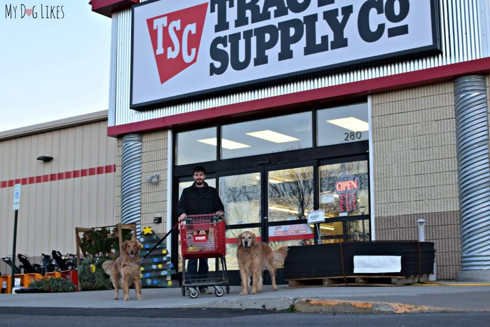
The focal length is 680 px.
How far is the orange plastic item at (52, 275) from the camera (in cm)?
1517.2
